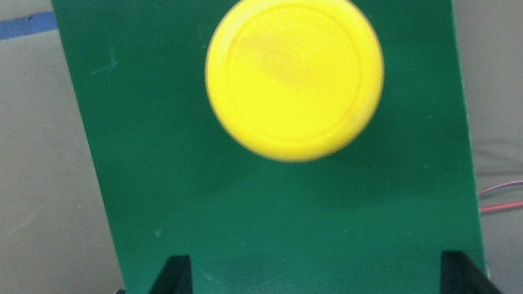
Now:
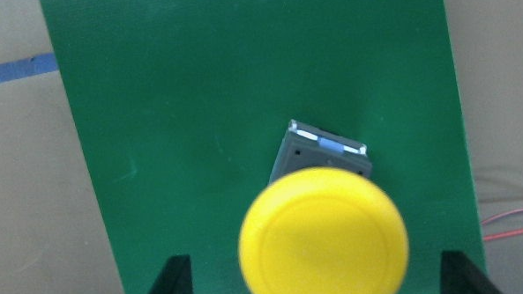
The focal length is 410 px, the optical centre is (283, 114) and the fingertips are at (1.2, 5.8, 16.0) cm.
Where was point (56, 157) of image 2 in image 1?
[52, 117]
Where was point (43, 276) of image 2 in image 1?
[35, 240]
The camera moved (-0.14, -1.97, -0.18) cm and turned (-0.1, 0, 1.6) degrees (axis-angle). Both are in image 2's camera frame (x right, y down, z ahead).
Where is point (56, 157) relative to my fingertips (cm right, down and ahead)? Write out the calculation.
Same point in image 1: (52, 117)
Lens distortion: small
Corrected for the turn = (52, 117) rotated by (0.1, 0, -1.6) degrees = (52, 123)
Shift in y = 123 - 157 = -34 px
Pixels from centre = 123 - 114 = 9 px
Depth = (focal length × move down - pixels from centre × move ahead) / shift = (410 × (-1.97) - 9 × (-0.18)) / (-34) = (-807.7 - (-1.62)) / (-34) = -806.08 / (-34) = 23.7 cm
Right of the camera = (x - centre x) × depth / focal length = (56 - 283) × 23.7 / 410 = -13.1 cm
Down from the camera = (y - centre y) × depth / focal length = (157 - 114) × 23.7 / 410 = 2.5 cm
Offset = (right, down, depth) - fingertips = (-13.1, 2.5, 23.7) - (1.2, 5.8, 16.0) = (-14.3, -3.3, 7.7) cm
Between the fingers? no
